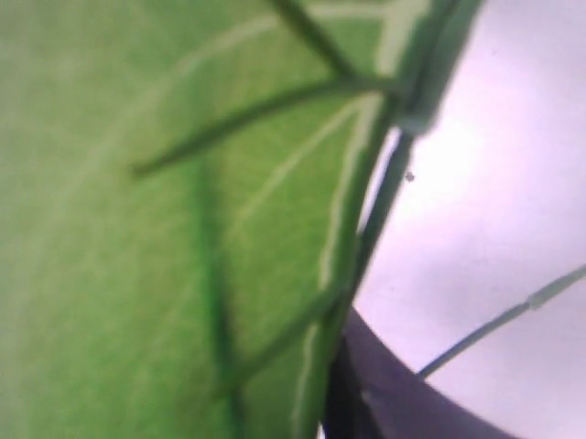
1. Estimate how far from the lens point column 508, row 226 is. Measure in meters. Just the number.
0.164
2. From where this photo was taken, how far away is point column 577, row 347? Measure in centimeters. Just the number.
17.1
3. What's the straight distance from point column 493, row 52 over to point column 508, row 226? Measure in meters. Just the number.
0.061
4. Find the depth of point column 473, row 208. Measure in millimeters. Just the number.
164
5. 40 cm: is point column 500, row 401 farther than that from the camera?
No.
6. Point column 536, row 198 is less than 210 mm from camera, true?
Yes.
